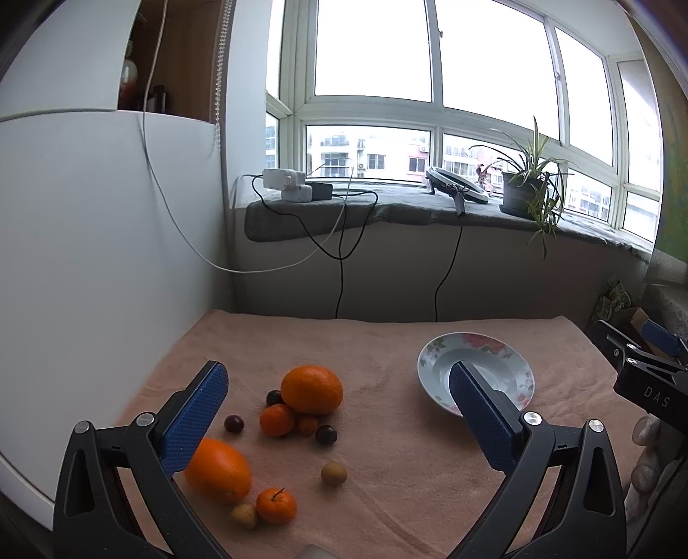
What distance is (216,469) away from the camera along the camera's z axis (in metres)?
0.17

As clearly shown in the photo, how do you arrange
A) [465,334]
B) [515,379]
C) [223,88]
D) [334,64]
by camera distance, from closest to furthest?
[515,379] < [465,334] < [223,88] < [334,64]

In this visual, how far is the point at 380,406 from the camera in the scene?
1.002 ft

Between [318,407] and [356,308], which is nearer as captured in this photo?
[318,407]

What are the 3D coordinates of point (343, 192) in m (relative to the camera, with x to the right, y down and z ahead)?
(0.013, -0.250, 0.680)

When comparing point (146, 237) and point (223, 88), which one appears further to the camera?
point (223, 88)

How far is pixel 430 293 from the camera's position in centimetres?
59.7

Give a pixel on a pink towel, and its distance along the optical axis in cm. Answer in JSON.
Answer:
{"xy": [386, 472], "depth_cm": 21.9}

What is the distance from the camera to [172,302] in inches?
14.93

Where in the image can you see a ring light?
(458, 182)

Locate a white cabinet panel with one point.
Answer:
(86, 257)

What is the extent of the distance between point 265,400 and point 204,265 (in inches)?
12.32

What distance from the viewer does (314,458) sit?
23.8cm

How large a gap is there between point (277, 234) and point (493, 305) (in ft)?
1.86

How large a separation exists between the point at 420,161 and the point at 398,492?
1.35 m

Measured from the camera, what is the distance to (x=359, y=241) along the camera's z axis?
1.832 ft

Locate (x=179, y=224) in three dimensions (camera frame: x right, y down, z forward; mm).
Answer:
(-273, -105, 386)

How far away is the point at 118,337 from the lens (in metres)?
0.25

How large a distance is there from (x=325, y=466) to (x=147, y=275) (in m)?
0.34

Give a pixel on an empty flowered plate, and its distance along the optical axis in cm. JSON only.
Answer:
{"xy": [494, 356], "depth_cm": 35.2}

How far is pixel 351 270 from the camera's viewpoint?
0.58 m
